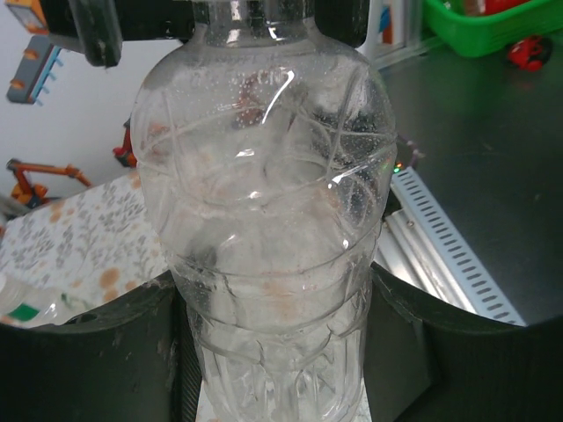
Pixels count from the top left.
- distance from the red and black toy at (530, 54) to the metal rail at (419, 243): 17.0 inches
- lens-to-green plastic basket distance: 25.1 inches
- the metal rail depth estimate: 19.4 inches
